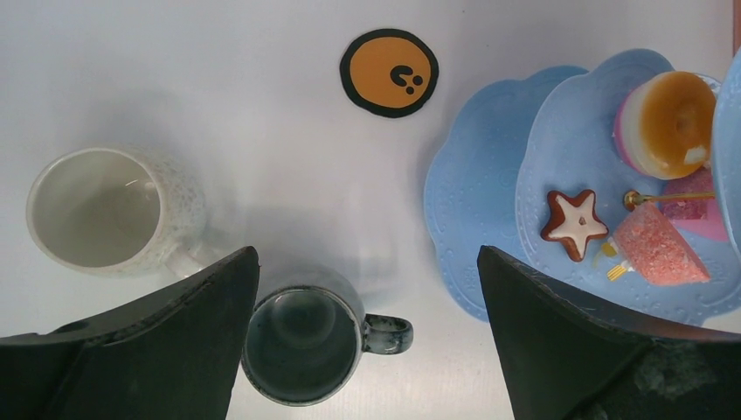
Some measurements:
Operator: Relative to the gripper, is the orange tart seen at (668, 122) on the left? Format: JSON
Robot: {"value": false}
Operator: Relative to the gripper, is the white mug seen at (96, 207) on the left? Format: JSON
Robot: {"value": true}
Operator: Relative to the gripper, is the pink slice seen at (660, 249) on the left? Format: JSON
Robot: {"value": false}
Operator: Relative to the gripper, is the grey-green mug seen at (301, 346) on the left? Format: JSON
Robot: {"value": true}
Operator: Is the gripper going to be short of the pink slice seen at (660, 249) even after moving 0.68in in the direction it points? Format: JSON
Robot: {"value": true}
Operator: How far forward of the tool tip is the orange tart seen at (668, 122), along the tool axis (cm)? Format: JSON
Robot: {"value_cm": 11.0}
